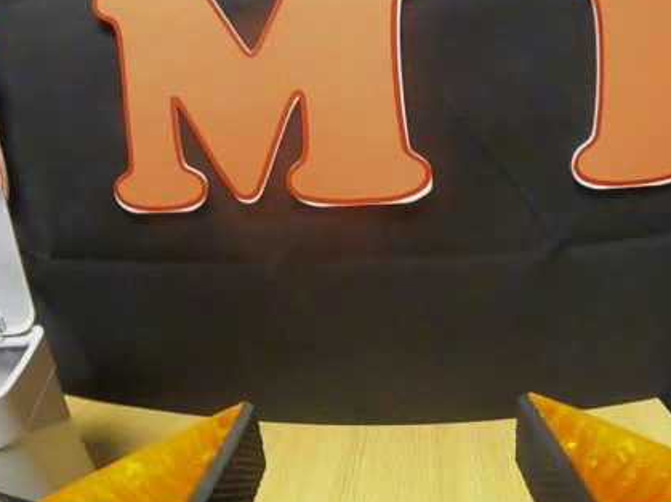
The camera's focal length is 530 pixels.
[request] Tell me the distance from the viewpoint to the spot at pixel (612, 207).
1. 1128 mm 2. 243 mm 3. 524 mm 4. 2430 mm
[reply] 3. 524 mm
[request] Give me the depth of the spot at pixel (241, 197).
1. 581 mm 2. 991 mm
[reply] 1. 581 mm
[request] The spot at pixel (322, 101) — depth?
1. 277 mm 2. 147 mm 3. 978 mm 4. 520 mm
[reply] 4. 520 mm
